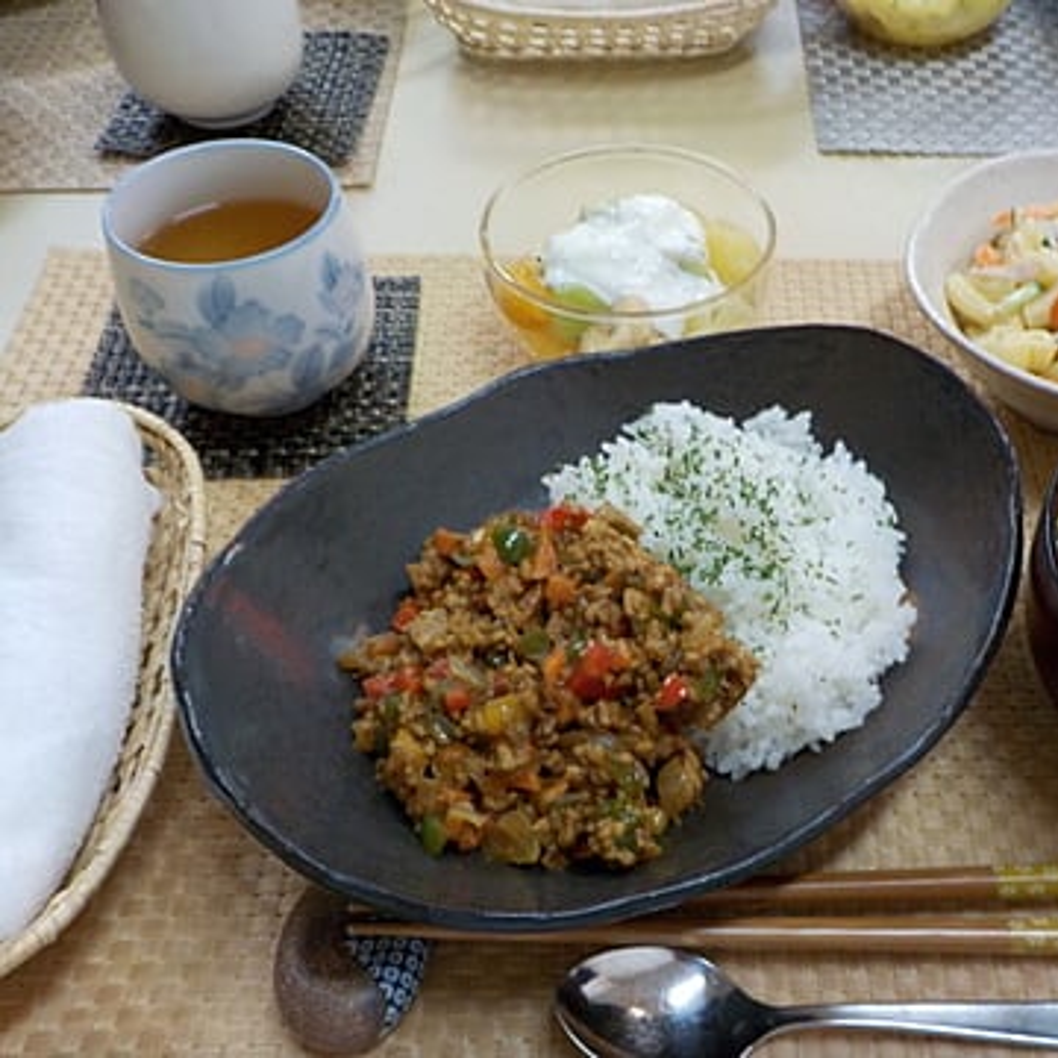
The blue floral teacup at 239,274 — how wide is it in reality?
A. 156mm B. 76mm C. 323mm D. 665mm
B
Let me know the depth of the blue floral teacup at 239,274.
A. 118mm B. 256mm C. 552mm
C
